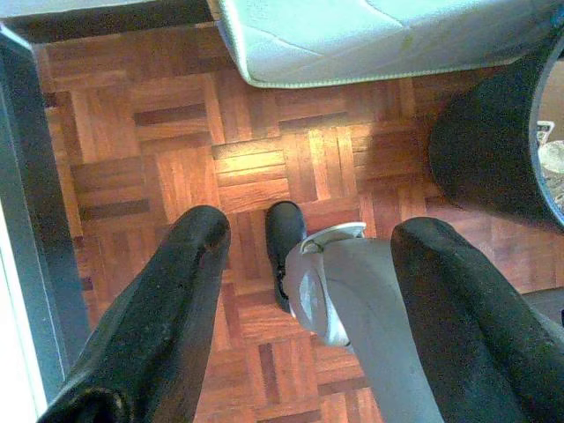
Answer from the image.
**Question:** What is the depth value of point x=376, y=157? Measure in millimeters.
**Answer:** 646

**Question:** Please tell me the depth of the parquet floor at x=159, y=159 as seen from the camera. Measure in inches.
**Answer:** 24.6

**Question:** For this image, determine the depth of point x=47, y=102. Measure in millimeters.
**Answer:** 606

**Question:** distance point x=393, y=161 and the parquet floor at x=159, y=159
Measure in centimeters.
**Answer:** 41.9

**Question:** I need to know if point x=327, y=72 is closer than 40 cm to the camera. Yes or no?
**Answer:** no

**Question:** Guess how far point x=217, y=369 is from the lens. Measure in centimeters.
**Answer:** 66.7

